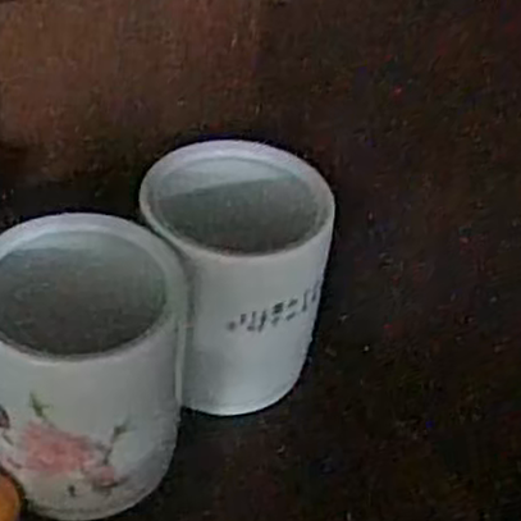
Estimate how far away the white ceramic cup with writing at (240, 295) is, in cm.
49.7
